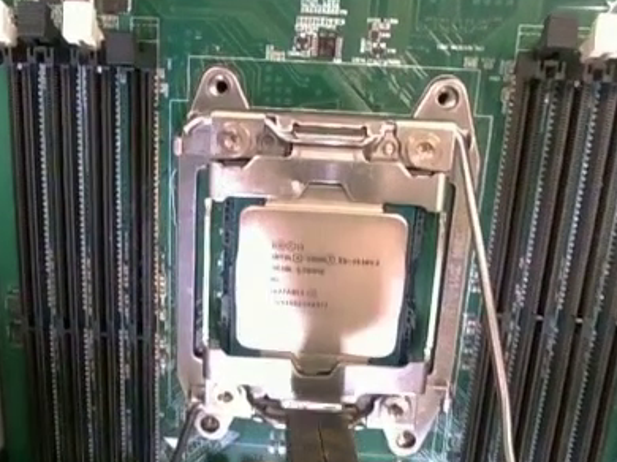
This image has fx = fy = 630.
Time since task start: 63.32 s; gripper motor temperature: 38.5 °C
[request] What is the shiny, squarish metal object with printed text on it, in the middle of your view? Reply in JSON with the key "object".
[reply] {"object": "cpu"}
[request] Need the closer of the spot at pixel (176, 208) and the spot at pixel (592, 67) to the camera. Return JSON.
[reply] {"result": "spot at pixel (592, 67)"}
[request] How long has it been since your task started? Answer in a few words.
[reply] 63.32 seconds
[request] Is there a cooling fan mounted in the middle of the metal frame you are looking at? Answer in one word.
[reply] No
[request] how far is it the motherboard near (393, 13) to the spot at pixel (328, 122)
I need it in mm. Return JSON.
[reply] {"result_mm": 30}
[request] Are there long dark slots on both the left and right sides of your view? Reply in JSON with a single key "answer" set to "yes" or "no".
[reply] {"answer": "yes"}
